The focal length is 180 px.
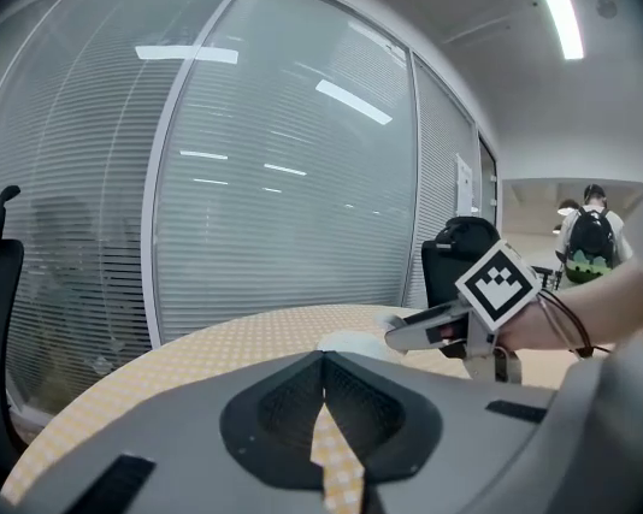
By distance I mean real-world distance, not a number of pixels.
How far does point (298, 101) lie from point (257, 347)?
0.763 metres

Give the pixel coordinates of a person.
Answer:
(589,240)

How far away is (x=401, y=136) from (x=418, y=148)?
5.25 inches

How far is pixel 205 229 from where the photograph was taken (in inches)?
18.53

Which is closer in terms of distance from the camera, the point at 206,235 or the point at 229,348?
the point at 229,348

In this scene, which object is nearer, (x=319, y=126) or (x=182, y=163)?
(x=182, y=163)

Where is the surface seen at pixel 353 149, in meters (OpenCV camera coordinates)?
(0.128, -0.428, 0.665)

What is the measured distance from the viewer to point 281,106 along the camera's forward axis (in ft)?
1.684

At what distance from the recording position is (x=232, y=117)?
1.485ft

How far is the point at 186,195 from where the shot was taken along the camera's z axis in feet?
1.415

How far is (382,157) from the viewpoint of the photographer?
2.422 feet

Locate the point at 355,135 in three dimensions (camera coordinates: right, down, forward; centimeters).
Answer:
(14.1, -49.7, 66.1)

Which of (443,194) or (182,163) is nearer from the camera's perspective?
(182,163)

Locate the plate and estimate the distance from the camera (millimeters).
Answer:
(349,342), 345 millimeters

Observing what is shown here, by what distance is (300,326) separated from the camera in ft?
1.341

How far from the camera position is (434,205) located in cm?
96.3

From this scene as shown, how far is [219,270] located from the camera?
50.4 cm

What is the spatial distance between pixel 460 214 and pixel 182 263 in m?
1.622

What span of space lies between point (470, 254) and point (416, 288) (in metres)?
0.466
